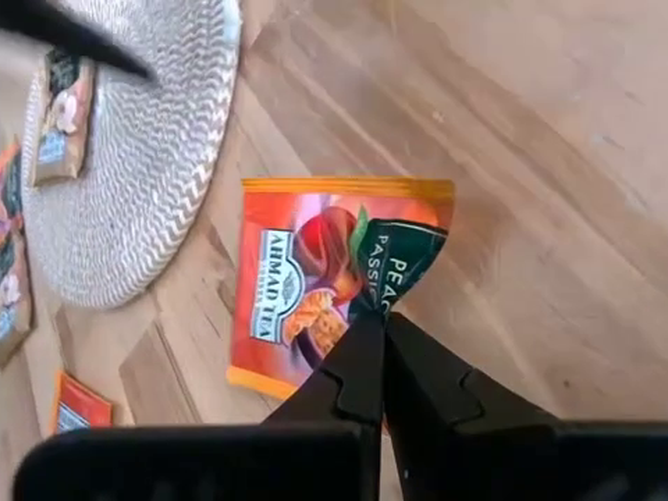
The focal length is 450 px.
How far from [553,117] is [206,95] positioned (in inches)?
5.46

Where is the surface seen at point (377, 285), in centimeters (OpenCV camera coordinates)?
(1.1, 0.9, 10.9)

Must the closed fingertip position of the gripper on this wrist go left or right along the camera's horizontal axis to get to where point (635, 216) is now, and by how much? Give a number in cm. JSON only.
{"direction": "right", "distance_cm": 5.5}

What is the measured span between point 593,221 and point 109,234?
0.216 metres

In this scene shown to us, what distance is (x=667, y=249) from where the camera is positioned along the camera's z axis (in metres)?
0.096

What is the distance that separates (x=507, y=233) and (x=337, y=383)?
71 mm

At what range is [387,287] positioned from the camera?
0.107 meters

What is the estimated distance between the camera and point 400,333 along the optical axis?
0.090 meters

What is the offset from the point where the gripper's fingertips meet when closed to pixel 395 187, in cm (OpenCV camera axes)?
(0.2, -3.4, 0.3)

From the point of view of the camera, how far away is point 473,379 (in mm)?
69

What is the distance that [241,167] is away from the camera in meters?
0.181

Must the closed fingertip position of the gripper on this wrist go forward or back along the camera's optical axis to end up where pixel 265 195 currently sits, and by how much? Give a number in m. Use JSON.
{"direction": "forward", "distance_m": 0.026}

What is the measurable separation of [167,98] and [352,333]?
0.167 meters

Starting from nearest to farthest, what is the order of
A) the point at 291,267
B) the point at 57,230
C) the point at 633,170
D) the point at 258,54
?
the point at 633,170 < the point at 291,267 < the point at 258,54 < the point at 57,230

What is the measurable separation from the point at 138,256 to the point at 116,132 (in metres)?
0.071

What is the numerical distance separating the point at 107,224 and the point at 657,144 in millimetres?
232

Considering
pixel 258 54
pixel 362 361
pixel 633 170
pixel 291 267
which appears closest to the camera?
pixel 362 361

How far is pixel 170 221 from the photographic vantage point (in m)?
0.199

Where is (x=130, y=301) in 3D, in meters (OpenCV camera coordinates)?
(-0.099, 0.025, 0.221)

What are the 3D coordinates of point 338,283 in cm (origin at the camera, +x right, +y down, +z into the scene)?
(0.1, 0.9, 12.0)

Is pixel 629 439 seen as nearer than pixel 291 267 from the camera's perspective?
Yes

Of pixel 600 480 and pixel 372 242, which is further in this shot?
pixel 372 242

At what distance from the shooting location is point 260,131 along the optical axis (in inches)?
6.92

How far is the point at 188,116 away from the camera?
198 mm

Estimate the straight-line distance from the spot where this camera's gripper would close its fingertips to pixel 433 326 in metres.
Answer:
0.023

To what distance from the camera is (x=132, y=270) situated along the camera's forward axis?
21.4 centimetres

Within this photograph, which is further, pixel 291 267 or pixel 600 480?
pixel 291 267
